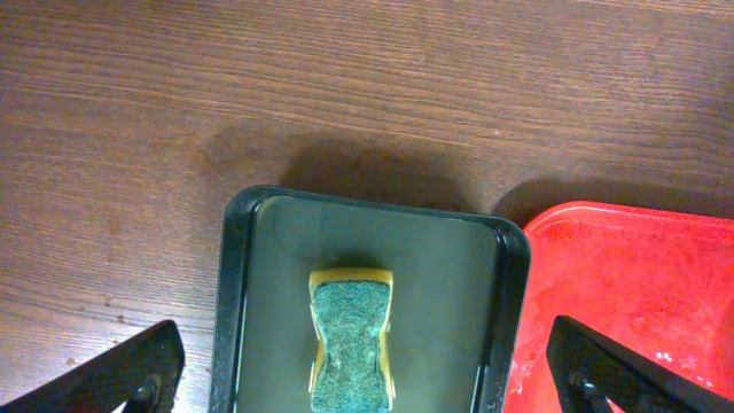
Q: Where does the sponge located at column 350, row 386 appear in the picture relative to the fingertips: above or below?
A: below
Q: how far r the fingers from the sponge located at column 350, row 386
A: approx. 17 cm
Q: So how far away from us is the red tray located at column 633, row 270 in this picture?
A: approx. 26 cm
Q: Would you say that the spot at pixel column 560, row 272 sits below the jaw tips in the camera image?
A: no
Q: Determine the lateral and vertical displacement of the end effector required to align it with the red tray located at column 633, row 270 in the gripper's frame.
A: right by 19 cm, down by 8 cm
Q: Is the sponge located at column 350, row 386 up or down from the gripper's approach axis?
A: down
